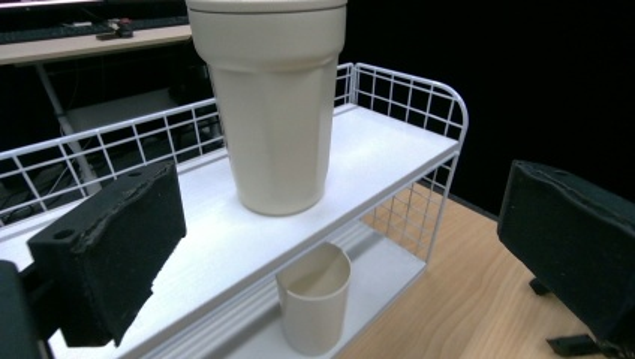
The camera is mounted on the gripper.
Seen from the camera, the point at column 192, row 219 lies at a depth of 23.4 centimeters.
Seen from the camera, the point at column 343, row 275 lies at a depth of 32.4 centimeters.
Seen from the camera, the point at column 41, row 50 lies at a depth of 134.6 centimeters.
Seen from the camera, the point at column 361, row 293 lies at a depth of 39.9 centimeters.
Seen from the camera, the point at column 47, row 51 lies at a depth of 133.1 centimeters.
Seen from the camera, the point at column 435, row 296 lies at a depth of 41.6 centimeters.
